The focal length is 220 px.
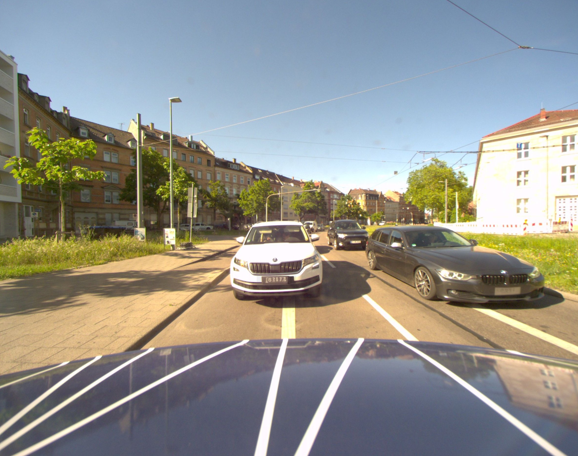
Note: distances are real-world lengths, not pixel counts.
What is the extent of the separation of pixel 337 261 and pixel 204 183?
50.9m

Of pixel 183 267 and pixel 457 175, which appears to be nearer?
pixel 183 267

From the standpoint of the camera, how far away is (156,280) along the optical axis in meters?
6.67

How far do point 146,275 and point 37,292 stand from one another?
7.77 feet

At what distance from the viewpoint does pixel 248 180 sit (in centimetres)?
6563

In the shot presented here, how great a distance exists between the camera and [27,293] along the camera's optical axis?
199 inches

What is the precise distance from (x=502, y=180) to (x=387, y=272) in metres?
35.8

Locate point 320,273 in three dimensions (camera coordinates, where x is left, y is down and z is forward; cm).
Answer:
(-62, 89, 434)

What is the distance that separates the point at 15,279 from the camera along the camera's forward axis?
19.6ft

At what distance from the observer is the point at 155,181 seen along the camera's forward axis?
28.5 m

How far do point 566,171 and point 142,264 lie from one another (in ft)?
141

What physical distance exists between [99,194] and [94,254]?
3826 cm

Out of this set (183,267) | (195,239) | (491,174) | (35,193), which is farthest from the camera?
(491,174)

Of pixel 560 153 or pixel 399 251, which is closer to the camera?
pixel 399 251

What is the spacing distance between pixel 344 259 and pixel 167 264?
7.51 m

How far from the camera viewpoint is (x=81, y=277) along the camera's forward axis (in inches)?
256

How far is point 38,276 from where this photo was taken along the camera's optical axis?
634 centimetres

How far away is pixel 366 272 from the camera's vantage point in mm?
7361

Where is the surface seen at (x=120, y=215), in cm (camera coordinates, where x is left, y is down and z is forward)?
(3071, -234, 4024)

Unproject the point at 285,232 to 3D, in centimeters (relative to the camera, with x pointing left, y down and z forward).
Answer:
(8, 11, 561)

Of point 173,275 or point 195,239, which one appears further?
point 195,239

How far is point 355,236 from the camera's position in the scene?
11.4 meters

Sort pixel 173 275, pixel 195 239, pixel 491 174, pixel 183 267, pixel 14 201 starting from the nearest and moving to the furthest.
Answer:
pixel 173 275, pixel 183 267, pixel 195 239, pixel 14 201, pixel 491 174
